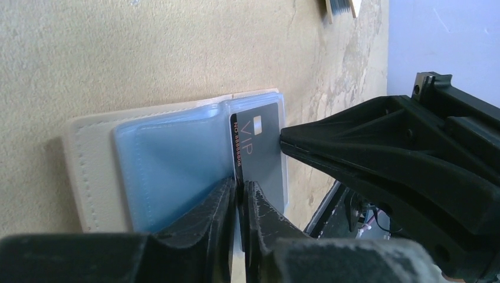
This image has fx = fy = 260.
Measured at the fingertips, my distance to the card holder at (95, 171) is 75 mm.
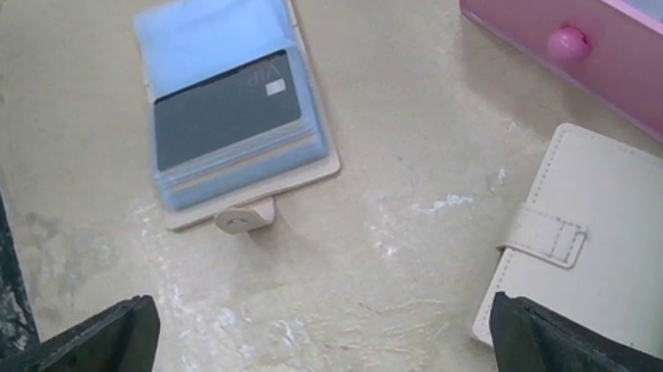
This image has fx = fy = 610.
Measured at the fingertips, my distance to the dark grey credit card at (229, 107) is 218 mm.
